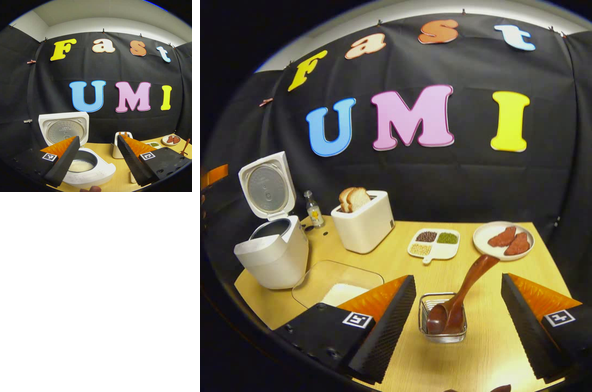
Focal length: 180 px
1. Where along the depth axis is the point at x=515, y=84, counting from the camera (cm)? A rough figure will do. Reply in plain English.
The point at x=515, y=84 is at a depth of 44cm.
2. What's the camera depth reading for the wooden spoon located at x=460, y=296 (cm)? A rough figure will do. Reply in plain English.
The wooden spoon located at x=460, y=296 lies at roughly 23cm from the camera.
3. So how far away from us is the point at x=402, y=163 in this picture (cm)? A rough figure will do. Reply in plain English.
The camera depth at the point at x=402, y=163 is 74cm.
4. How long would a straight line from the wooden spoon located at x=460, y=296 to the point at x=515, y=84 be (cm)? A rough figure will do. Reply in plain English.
Going straight from the wooden spoon located at x=460, y=296 to the point at x=515, y=84 covers 81cm.
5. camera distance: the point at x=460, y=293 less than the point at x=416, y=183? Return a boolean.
True
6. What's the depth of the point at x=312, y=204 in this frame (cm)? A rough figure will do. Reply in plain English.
The camera sees the point at x=312, y=204 at a depth of 76cm.
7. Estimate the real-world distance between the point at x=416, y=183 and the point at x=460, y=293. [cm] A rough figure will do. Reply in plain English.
The vector from the point at x=416, y=183 to the point at x=460, y=293 has a length of 58cm.
